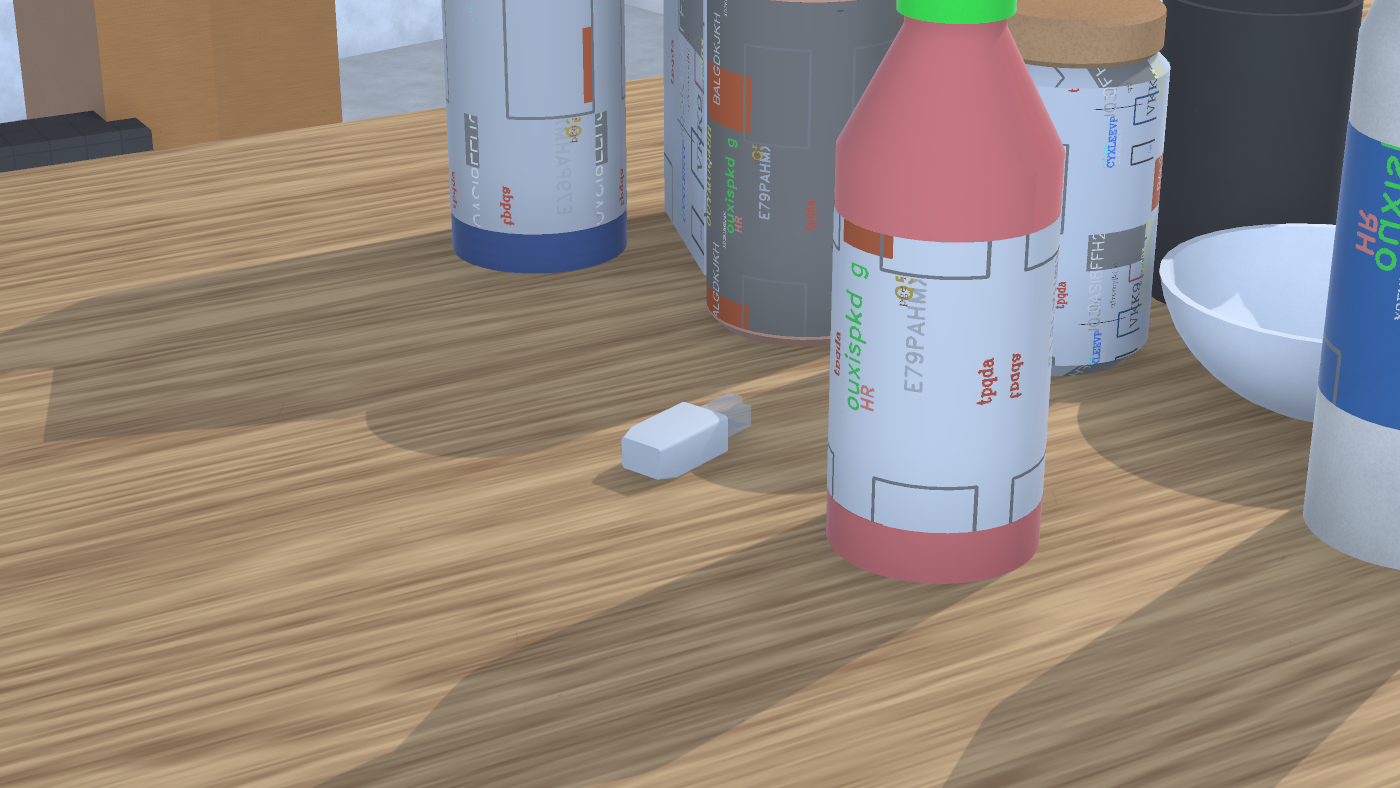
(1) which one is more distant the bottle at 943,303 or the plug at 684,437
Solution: the plug
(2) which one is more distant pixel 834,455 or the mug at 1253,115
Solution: the mug at 1253,115
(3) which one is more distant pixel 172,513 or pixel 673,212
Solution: pixel 673,212
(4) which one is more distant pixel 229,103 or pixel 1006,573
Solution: pixel 229,103
